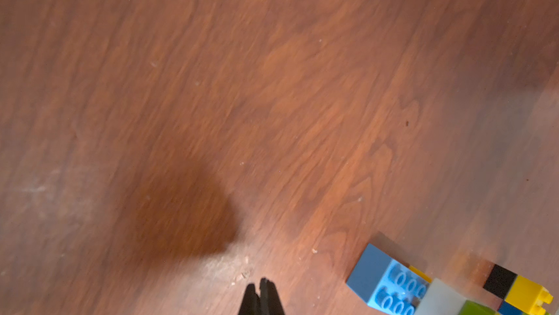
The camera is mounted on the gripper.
Exceeds 2 inches in width: the blue brick at (382, 282)? (yes/no)
=> no
The lime green brick at (474, 313) to the blue brick at (382, 282), how far? Measure in inches.
=> 2 inches
